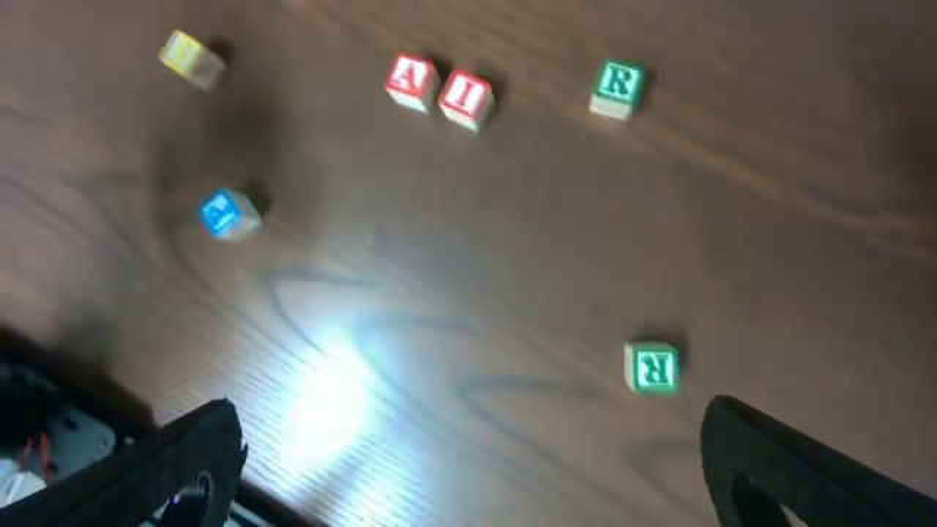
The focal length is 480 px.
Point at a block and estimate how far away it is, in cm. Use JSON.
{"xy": [620, 82], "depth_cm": 33.8}
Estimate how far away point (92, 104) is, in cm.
44.2
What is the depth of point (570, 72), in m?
0.374
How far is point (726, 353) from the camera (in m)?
0.346
